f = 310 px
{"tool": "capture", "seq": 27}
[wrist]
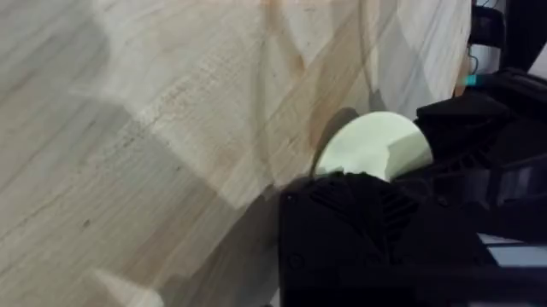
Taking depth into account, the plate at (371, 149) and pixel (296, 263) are 10.6 cm apart.
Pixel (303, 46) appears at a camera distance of 17.6 cm.
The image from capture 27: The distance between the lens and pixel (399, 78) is 33.2 cm.
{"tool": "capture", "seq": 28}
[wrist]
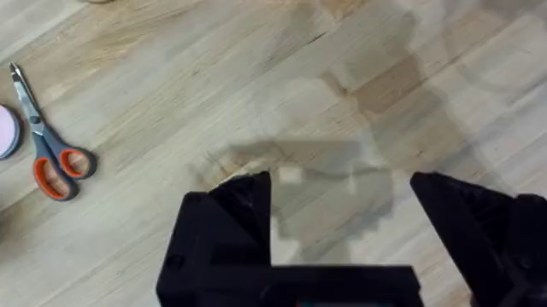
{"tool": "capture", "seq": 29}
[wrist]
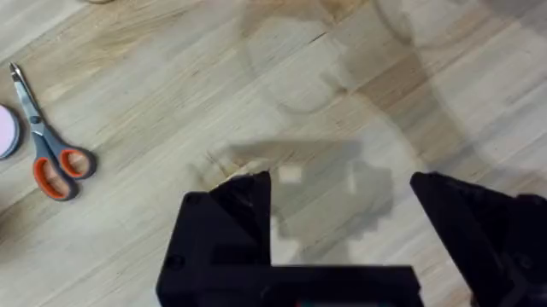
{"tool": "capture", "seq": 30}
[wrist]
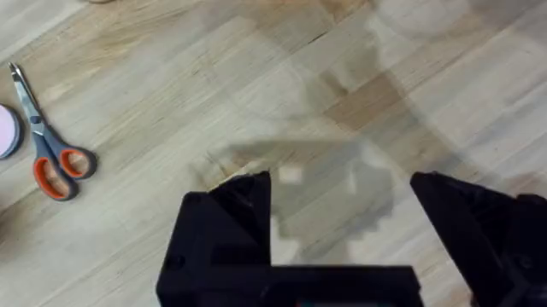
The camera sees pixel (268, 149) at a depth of 42.5 cm.
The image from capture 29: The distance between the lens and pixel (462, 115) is 41.9 cm.
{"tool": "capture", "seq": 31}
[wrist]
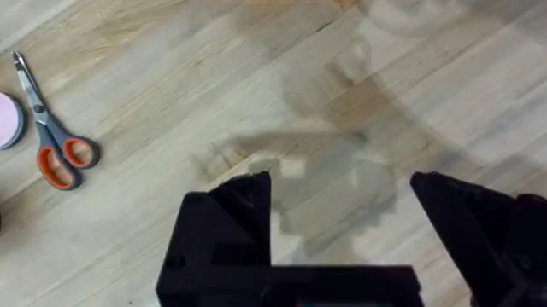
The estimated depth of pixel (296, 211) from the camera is 41.6 cm.
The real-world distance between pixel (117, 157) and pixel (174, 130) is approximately 8.8 cm.
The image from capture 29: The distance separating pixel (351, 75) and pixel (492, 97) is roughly 19.1 cm.
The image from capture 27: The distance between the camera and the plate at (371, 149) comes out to 20.4 cm.
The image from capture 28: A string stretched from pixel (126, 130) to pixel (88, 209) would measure 12.0 cm.
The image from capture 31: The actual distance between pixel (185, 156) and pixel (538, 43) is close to 49.2 cm.
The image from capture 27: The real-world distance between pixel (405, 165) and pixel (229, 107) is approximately 13.8 cm.
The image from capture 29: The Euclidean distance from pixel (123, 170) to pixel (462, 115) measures 46.8 cm.
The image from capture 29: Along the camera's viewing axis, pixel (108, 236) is 42.5 cm out.
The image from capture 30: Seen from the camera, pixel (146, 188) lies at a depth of 42.7 cm.
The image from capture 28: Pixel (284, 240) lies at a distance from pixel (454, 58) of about 33.8 cm.
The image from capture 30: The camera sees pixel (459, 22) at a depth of 42.7 cm.
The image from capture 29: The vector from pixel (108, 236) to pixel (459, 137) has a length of 49.4 cm.
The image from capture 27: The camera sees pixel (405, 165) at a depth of 21.2 cm.
